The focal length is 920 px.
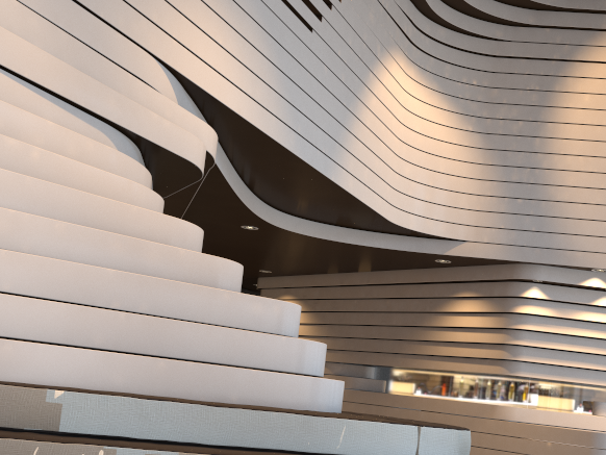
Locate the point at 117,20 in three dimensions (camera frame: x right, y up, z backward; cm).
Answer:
(-103, 114, -529)

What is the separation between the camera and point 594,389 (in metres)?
11.1

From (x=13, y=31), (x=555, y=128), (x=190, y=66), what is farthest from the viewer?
(x=555, y=128)

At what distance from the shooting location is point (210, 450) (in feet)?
11.7

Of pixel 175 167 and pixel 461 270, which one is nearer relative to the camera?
pixel 175 167

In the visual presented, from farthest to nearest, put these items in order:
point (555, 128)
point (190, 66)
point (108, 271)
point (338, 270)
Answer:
point (338, 270) → point (555, 128) → point (190, 66) → point (108, 271)

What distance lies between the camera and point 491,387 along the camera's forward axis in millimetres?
11352

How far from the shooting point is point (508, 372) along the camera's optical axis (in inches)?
423

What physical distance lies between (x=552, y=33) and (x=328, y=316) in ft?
16.4

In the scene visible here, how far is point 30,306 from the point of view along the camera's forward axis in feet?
12.3

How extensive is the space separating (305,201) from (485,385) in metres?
3.84

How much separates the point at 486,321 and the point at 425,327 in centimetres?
106

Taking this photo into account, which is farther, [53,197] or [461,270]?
[461,270]

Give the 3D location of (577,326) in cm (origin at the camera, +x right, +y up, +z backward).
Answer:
(321, -115, -1058)

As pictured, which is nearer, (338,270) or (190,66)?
(190,66)

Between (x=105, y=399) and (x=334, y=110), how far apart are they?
16.8 feet

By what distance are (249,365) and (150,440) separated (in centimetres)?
72

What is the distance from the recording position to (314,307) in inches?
531

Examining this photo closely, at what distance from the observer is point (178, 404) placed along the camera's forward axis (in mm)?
3639

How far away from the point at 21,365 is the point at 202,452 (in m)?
0.79

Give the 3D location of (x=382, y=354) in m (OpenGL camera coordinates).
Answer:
(1.09, -1.73, -12.37)

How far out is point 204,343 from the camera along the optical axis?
4158 mm

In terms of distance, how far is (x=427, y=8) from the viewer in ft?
33.3
